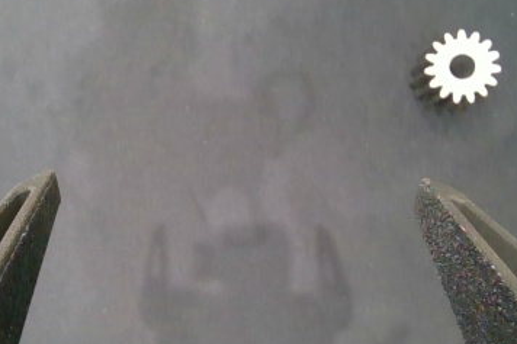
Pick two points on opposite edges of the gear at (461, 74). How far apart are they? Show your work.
Real size ≈ 4.0 cm
Edge pixels: (431, 52), (487, 93)
Apparent size = √((487 − 431)² + (93 − 52)²) = 69 px
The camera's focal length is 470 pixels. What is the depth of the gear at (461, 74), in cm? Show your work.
Depth = focal length × real size ÷ apparent size = 470 × 4.0 ÷ 69 = 27.2 cm
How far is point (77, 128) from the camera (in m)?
0.314
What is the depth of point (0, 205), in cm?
10.6
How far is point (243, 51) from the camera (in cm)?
30.7
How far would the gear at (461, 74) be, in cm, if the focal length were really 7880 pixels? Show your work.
Depth = focal length × real size ÷ apparent size = 7880 × 4.0 ÷ 69 = 456.8 cm
